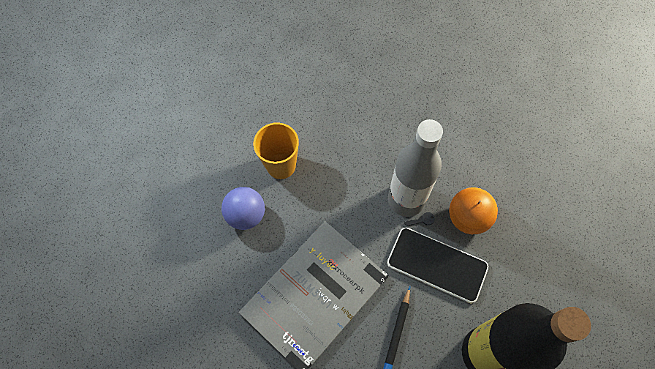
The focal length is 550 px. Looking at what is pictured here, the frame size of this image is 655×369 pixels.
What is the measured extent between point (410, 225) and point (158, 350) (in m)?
0.41

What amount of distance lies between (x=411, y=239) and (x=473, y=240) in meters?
0.10

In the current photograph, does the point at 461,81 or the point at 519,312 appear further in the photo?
the point at 461,81

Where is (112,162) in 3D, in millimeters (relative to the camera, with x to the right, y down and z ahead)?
(-350, -35, 899)

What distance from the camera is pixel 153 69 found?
3.166 feet

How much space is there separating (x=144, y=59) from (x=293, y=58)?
0.26m

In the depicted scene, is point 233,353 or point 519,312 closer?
point 519,312

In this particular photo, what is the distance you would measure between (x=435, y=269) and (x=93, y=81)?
65.8cm

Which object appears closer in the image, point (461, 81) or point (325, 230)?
point (325, 230)

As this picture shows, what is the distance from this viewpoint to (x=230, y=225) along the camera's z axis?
0.82 m

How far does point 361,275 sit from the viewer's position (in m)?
0.81

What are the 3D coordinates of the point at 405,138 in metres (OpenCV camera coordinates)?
(0.128, -0.075, 0.908)

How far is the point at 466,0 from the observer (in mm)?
1012

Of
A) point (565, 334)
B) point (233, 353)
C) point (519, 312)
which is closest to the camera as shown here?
point (565, 334)

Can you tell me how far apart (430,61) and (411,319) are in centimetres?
44.7

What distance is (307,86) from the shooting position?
0.95 m

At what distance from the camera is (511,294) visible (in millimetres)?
811

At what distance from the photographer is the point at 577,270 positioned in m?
0.82

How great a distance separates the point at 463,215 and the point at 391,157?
161 millimetres

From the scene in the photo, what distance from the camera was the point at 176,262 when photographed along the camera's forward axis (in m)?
0.83

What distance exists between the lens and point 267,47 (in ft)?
3.21

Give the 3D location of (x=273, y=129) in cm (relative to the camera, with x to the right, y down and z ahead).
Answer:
(-8.2, -8.3, 83.8)

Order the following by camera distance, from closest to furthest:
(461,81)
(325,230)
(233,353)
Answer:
(233,353), (325,230), (461,81)
